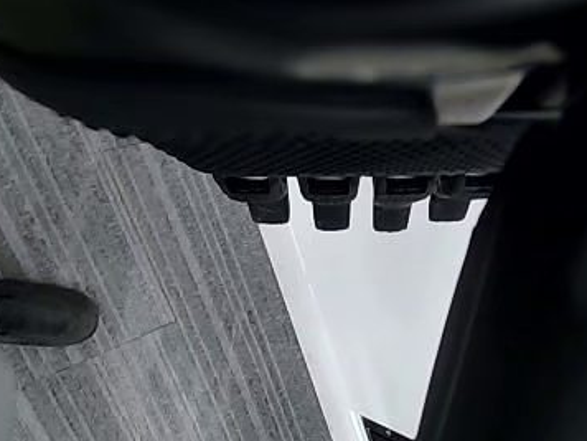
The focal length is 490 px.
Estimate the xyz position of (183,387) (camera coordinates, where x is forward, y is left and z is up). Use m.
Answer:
(0.646, 0.147, -0.222)

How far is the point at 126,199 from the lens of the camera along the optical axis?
2.043 feet

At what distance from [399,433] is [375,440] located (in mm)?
75

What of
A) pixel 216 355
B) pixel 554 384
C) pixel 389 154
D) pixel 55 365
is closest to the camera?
pixel 554 384

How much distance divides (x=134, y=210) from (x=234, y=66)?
23.76 inches

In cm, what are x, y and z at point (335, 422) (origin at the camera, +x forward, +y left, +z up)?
(71.3, -6.3, -30.6)

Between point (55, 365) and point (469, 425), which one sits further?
point (55, 365)

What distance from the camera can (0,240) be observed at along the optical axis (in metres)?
0.56

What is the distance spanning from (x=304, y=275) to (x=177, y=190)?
19.0cm

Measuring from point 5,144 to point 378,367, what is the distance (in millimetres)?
469

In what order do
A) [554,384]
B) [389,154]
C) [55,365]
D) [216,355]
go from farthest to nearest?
1. [216,355]
2. [55,365]
3. [389,154]
4. [554,384]

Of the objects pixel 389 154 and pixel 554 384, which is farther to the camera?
pixel 389 154

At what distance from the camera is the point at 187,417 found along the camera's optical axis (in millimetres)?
648

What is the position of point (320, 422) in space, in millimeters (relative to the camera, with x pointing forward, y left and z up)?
(743, -41, -319)

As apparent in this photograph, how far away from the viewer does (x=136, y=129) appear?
7.1 cm

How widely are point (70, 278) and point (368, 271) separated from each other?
0.34 m

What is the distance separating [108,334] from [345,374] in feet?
0.99

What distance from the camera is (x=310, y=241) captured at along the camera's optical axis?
0.59 m

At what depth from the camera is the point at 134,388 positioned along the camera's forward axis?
0.62 m

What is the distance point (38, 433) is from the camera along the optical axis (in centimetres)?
56.8

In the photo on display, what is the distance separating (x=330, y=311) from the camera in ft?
2.00

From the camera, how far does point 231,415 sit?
0.68m
